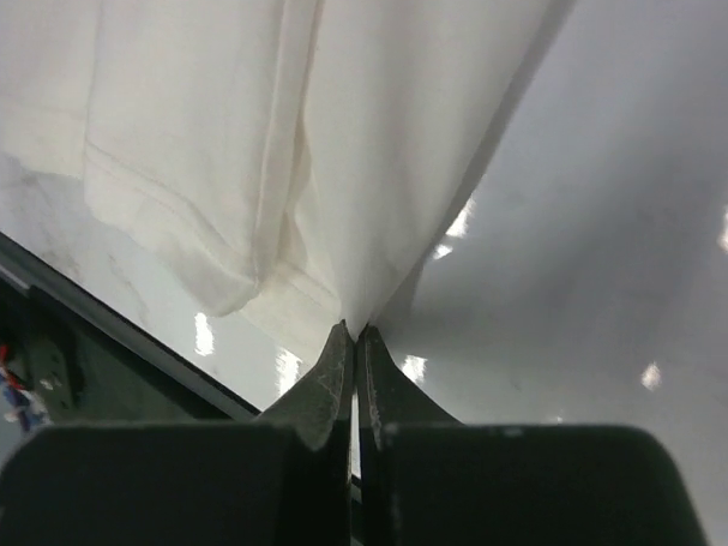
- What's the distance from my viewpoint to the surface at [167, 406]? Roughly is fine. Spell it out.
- twenty-four centimetres
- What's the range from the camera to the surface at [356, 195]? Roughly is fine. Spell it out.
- thirteen centimetres
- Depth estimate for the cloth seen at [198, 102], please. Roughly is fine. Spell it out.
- fourteen centimetres
